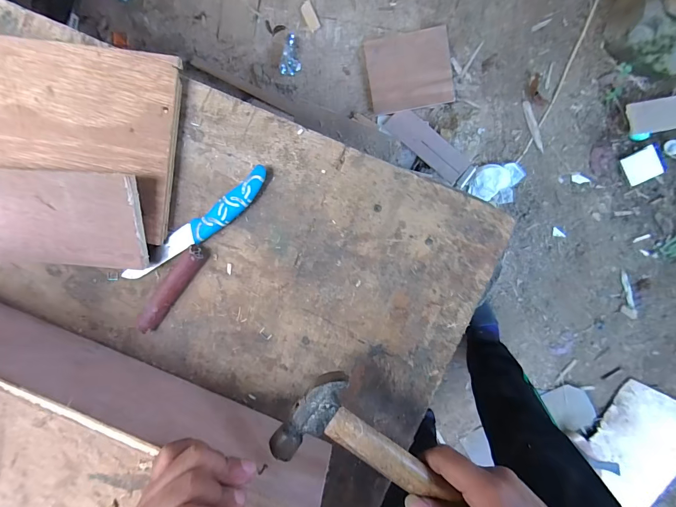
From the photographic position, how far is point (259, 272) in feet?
1.116

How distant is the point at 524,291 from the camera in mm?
1097

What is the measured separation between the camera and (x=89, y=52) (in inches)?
12.70

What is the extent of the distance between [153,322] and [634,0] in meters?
1.320

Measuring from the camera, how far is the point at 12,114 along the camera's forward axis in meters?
0.335

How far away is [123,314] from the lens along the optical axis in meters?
0.354

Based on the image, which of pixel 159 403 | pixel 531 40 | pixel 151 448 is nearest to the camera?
pixel 151 448

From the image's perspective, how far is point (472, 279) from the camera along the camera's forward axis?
321 mm

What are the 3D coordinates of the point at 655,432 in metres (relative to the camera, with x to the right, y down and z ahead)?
(0.978, 0.550, 1.043)

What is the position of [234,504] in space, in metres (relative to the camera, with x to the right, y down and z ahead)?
(-0.073, 0.178, 0.241)

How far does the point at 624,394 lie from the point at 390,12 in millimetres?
1387

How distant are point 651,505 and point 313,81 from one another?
172.1cm

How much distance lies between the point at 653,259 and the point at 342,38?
1157mm

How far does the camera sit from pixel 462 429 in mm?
1172

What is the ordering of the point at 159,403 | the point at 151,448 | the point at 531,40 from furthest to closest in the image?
the point at 531,40 → the point at 159,403 → the point at 151,448

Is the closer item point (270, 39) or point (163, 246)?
point (163, 246)

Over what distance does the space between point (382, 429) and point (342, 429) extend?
8.2 cm

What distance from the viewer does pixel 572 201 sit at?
1.038m

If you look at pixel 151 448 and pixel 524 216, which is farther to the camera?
pixel 524 216

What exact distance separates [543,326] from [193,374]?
3.605 feet

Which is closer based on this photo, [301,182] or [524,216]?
[301,182]

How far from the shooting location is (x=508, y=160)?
105.2 centimetres

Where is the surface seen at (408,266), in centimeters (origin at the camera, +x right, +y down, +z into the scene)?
(6.7, 1.3, 32.6)
